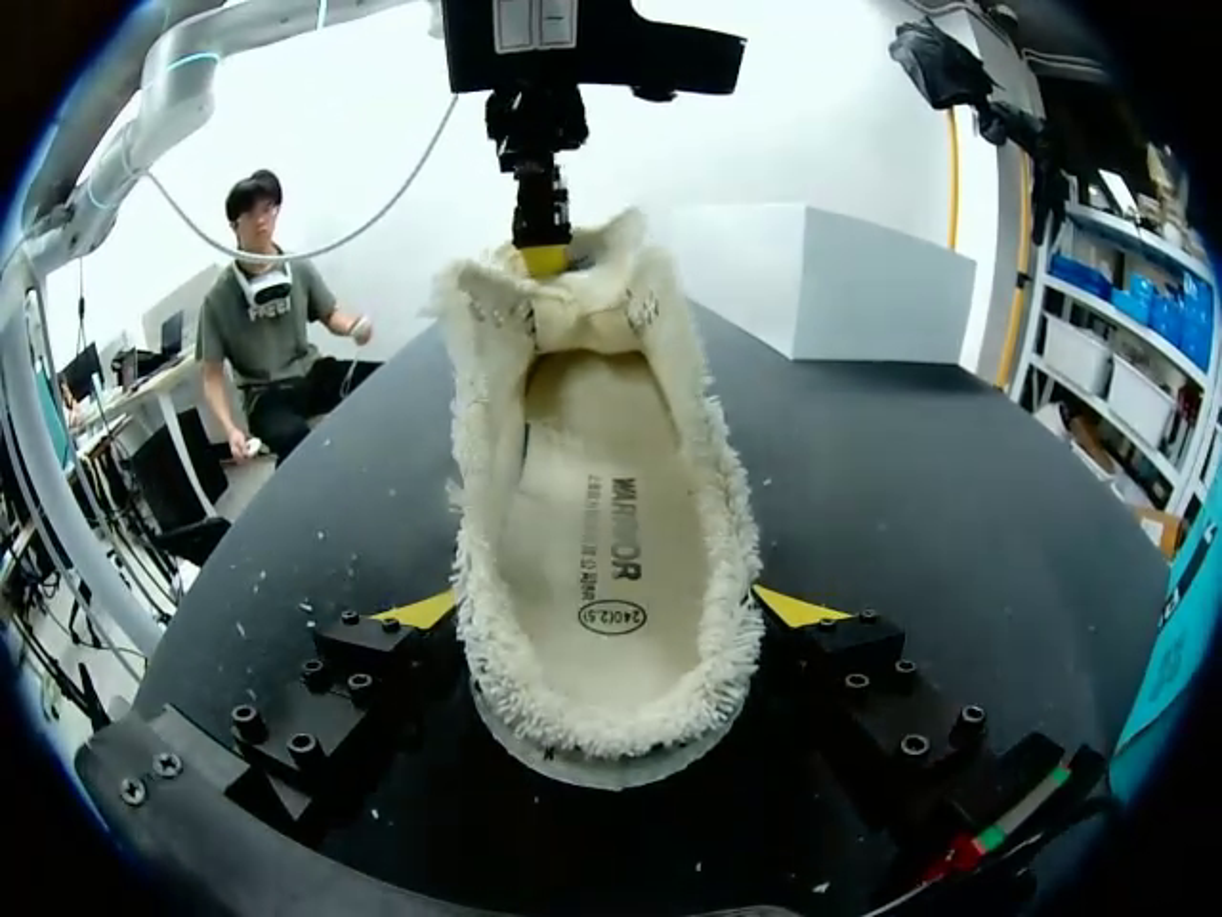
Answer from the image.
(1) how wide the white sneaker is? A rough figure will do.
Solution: 0.07 m
